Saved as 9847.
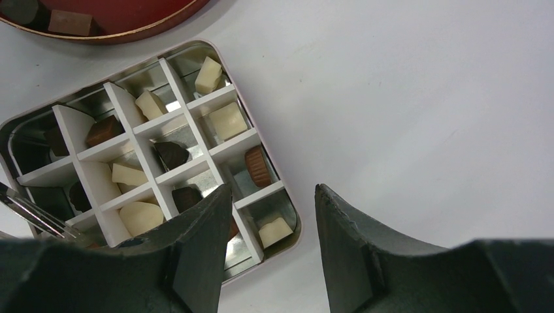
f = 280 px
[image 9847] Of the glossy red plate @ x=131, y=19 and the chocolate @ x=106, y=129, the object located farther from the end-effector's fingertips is the glossy red plate.
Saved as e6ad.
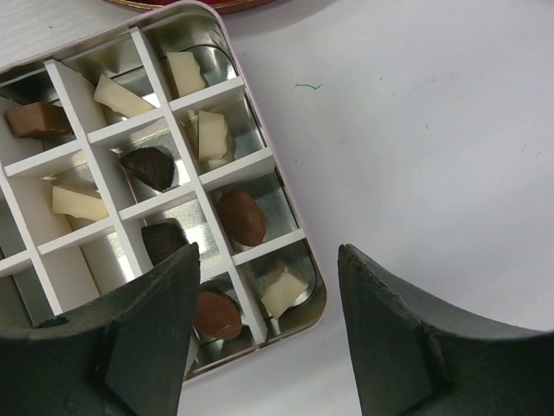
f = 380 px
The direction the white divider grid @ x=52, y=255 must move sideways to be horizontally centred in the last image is right.
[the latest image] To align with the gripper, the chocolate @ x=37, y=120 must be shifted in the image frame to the right.
